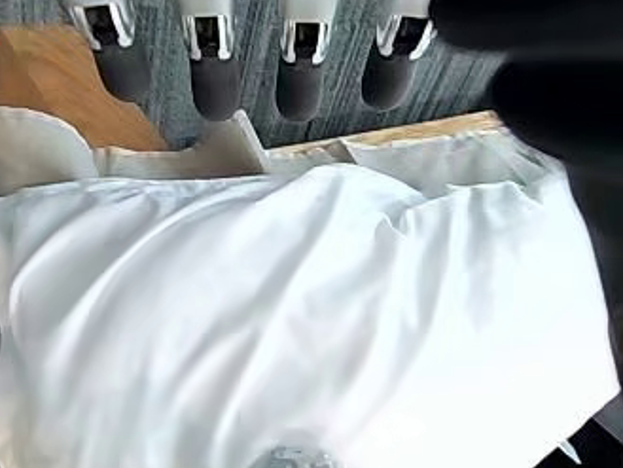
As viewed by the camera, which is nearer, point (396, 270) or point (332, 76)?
point (396, 270)

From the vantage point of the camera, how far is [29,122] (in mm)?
411

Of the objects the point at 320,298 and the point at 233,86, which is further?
the point at 320,298

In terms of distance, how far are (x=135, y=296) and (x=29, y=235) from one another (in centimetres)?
7.6

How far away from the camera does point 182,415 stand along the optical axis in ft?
1.166

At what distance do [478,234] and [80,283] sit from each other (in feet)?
0.968

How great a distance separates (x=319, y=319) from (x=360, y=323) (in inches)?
1.16

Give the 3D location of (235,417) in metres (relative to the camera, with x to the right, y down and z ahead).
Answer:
(-0.047, 0.113, 0.364)

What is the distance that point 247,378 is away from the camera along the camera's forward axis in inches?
14.33

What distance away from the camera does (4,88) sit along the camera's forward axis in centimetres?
49.5

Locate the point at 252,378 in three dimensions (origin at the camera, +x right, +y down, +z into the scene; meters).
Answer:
(-0.036, 0.089, 0.365)

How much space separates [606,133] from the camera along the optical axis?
0.067 m

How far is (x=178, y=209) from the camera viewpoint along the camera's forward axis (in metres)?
0.351

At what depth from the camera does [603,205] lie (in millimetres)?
77

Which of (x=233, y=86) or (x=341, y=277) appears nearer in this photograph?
(x=233, y=86)

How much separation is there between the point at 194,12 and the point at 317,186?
0.831 feet

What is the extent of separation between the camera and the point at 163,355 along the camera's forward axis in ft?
1.139
